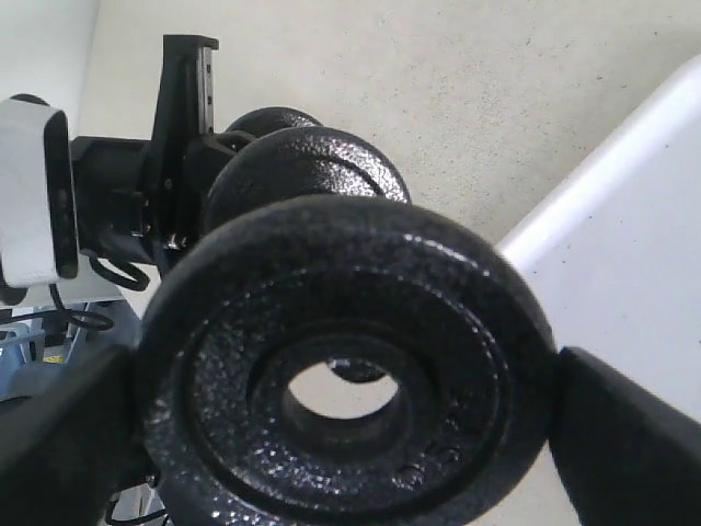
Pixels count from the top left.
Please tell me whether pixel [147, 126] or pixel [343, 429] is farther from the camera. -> pixel [147, 126]
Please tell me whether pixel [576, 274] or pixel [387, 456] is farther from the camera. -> pixel [576, 274]
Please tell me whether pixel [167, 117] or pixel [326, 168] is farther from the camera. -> pixel [167, 117]
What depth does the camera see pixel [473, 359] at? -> 9.4 cm
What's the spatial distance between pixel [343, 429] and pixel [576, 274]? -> 21.2 cm
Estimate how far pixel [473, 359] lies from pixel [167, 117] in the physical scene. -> 20.6 cm
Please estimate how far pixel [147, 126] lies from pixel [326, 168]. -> 52.3 cm
